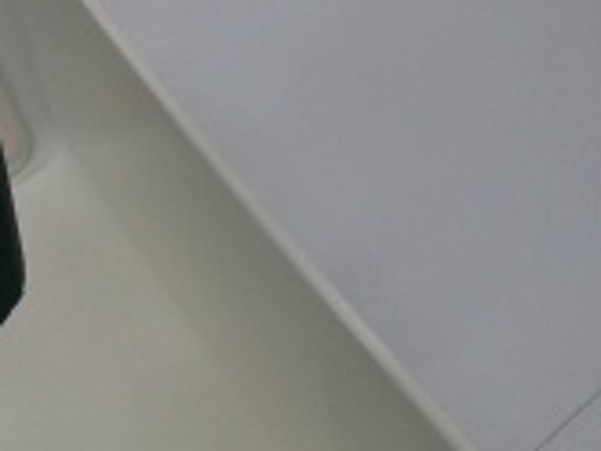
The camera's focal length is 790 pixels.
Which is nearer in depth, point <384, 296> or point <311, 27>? Point <384, 296>.
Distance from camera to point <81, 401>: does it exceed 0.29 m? Nope.
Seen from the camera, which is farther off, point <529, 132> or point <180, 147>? Point <529, 132>.
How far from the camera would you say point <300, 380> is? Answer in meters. About 0.183 m.
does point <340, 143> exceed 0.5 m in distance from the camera Nope.
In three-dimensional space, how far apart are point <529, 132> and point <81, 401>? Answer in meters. About 0.189 m.
